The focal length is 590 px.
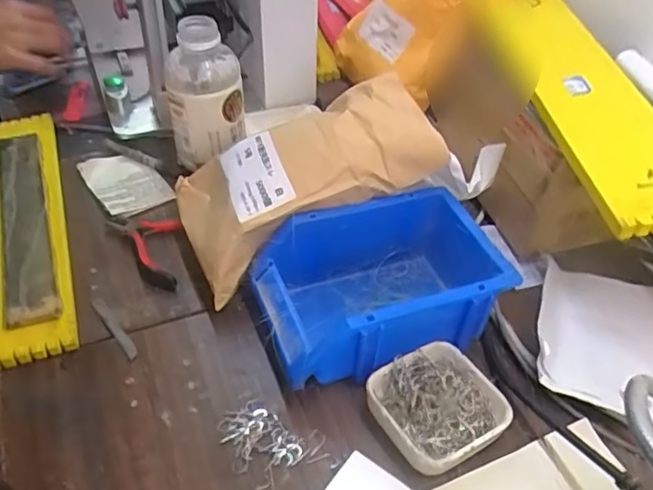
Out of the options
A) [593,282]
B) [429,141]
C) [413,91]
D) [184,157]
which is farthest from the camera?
[413,91]

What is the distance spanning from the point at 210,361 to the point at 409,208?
205 mm

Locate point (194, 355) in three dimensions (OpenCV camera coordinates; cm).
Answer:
(-10.5, 8.8, 46.8)

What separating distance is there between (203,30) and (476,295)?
0.36 meters

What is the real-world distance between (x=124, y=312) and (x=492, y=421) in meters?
0.30

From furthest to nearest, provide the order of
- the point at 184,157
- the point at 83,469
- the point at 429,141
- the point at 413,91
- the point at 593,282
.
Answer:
the point at 413,91 > the point at 184,157 > the point at 593,282 > the point at 429,141 > the point at 83,469

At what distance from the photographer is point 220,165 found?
0.52 meters

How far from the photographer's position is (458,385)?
0.42 meters

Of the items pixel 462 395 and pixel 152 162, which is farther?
pixel 152 162

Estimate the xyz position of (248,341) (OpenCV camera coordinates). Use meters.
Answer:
(-0.064, 0.079, 0.484)

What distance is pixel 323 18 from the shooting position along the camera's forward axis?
37.39 inches

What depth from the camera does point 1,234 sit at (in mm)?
526

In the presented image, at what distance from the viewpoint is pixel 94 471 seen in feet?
1.30

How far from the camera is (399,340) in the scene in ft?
1.42

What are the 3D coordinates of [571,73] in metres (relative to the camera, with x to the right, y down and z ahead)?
(0.209, -0.146, 0.515)

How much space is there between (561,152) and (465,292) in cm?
14.2

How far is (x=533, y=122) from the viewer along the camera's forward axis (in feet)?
1.69

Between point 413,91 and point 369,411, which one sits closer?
point 369,411

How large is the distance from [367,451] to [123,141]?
44.6cm

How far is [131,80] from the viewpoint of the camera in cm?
75.1

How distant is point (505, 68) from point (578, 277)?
9.21 inches

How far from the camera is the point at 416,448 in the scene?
391mm

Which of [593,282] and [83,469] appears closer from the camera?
[83,469]
